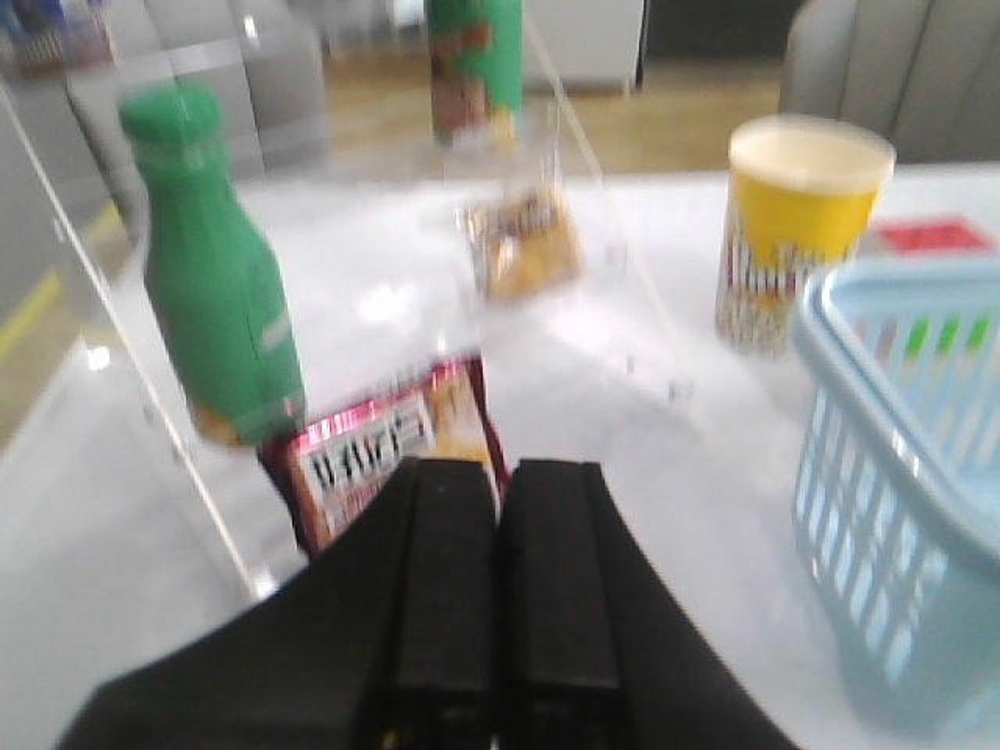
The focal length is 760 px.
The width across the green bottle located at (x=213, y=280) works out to 6.0 cm.
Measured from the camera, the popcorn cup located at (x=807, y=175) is 58.3 cm away.
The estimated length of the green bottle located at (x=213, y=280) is 18.7 cm.
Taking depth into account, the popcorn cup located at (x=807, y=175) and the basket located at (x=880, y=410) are 29.3 cm apart.
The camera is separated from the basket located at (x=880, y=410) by 34.2 cm.
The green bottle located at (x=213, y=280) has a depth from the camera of 37.1 cm.
